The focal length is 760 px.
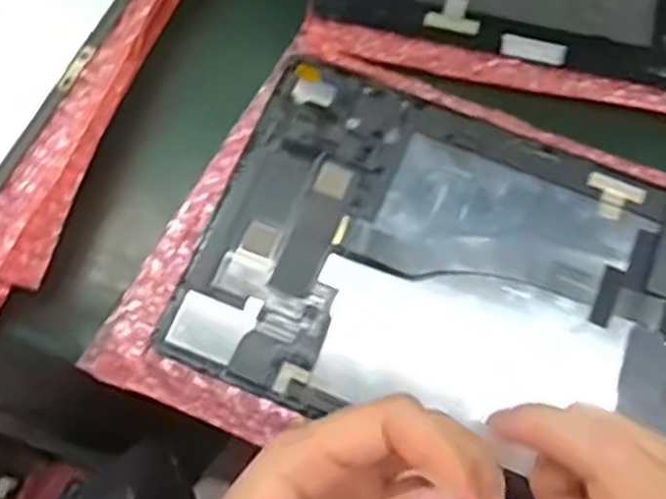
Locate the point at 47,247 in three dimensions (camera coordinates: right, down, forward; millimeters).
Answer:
(-129, -3, 360)

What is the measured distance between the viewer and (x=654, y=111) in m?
0.371

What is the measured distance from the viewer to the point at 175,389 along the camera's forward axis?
0.356m

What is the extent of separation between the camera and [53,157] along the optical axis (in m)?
0.350

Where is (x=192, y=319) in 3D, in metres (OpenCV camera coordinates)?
(-0.064, 0.030, 0.363)

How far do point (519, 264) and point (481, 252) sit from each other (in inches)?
0.73

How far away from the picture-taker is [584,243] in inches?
14.18

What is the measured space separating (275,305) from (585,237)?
152 millimetres

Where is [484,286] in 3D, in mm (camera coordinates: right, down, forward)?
(73, 16, 361)

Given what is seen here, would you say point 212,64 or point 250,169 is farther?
point 212,64

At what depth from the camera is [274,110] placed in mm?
383

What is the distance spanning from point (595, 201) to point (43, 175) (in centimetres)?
25.9

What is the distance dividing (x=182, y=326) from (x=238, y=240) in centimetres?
4.7

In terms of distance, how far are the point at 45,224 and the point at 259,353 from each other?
4.48 inches

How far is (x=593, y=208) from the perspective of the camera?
14.32 inches

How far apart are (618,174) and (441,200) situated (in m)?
0.090

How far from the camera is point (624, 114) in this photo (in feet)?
1.231

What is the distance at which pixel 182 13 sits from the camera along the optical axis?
0.404 meters

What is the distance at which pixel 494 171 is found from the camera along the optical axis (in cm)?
37.0
